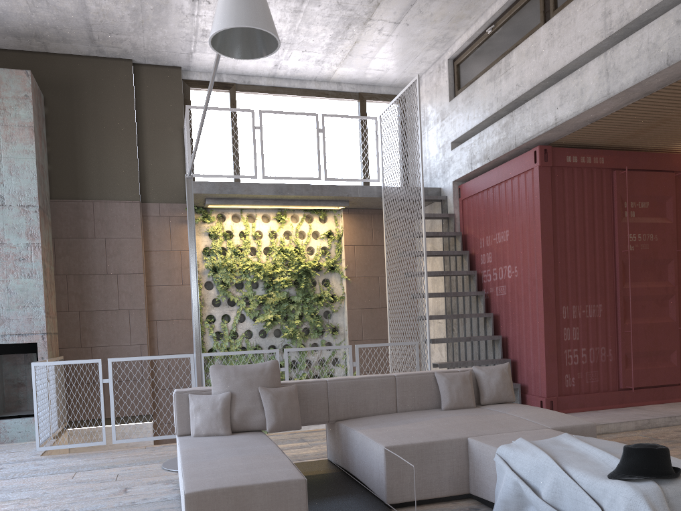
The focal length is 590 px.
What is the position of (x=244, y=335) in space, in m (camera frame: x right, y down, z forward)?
(-1.47, 1.22, 8.91)

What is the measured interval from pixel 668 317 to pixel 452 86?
433 centimetres

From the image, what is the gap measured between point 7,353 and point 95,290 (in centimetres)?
144

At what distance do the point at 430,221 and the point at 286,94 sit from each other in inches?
118

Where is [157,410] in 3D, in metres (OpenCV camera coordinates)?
(-2.66, 2.23, 8.29)

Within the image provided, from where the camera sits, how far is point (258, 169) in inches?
368

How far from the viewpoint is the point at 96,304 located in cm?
815

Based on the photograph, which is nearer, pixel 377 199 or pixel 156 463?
pixel 156 463

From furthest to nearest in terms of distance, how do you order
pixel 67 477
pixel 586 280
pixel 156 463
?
1. pixel 586 280
2. pixel 156 463
3. pixel 67 477

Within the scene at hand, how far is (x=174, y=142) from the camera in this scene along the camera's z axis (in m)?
8.89

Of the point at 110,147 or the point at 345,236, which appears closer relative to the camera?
the point at 110,147

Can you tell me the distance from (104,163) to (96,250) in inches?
48.0

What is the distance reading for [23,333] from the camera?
7.13m

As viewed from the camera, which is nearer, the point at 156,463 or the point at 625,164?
the point at 156,463

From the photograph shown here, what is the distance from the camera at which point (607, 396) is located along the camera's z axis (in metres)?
6.87

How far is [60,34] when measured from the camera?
8010 mm

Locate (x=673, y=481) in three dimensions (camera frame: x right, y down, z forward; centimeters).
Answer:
(152, 103, 256)

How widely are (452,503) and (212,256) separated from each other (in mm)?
6034

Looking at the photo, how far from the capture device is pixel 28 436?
22.9 feet

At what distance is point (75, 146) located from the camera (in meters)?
8.38

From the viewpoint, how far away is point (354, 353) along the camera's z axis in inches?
362

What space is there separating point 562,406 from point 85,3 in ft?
23.8

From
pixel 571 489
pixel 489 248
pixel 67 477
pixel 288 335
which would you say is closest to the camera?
pixel 571 489
